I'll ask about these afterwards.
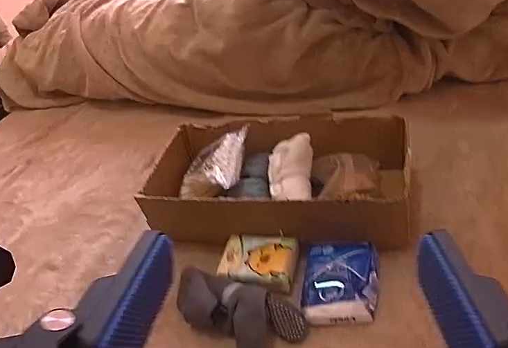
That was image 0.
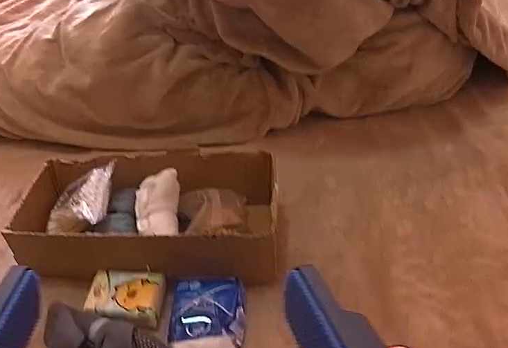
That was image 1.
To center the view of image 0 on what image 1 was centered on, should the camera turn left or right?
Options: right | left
right
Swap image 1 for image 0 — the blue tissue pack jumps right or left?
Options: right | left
right
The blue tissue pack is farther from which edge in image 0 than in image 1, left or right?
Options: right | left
left
